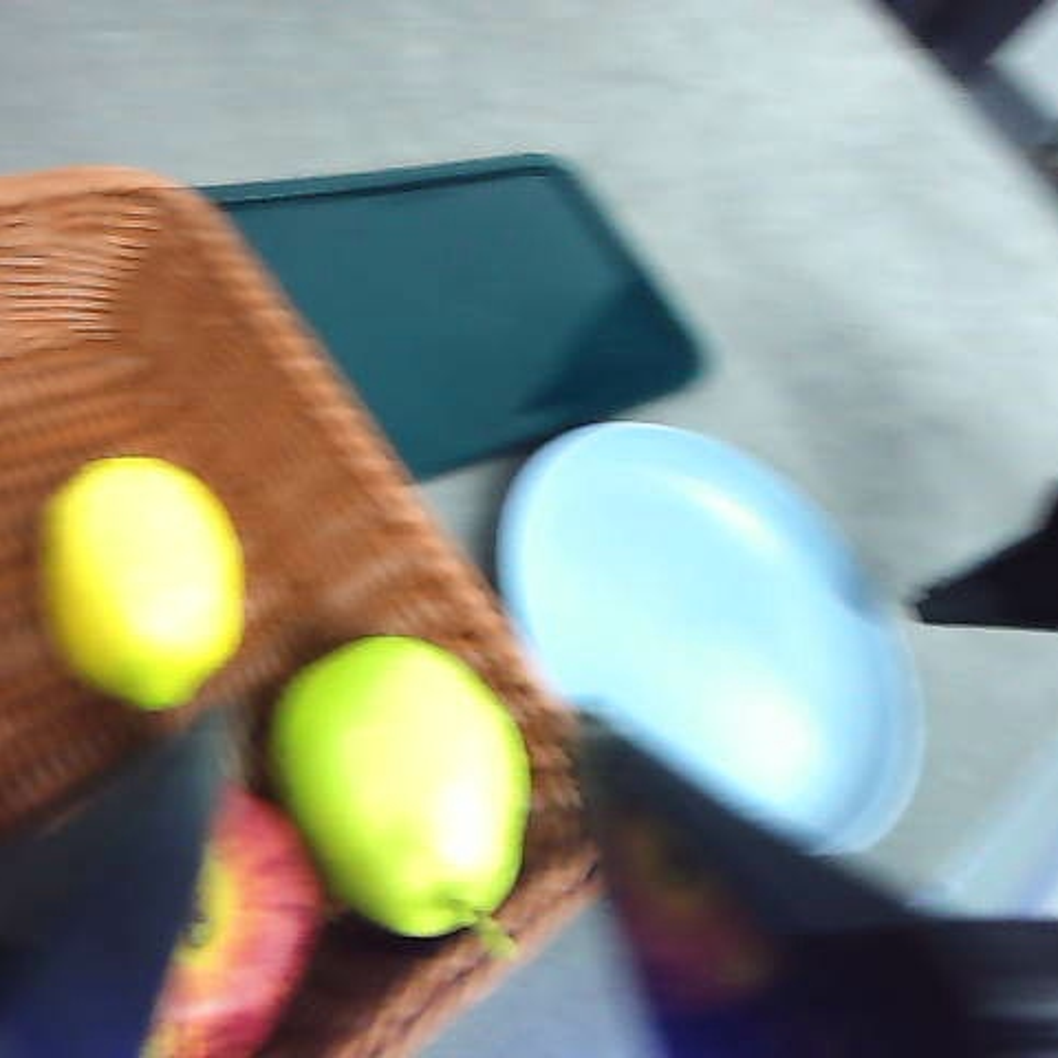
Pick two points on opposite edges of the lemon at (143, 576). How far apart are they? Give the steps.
Actual size ≈ 7.6 cm
Edges: (143, 459), (143, 706)
Size in the image = 706 − 459 = 247 px
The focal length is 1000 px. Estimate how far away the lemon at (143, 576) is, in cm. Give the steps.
Depth = focal length × actual size ÷ size in the image = 1000 × 7.6 ÷ 247 = 30.8 cm
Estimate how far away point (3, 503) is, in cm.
34.0
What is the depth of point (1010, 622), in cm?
44.9
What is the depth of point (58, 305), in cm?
37.4
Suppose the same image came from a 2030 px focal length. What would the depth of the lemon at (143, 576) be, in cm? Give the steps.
Depth = focal length × actual size ÷ size in the image = 2030 × 7.6 ÷ 247 = 62.5 cm
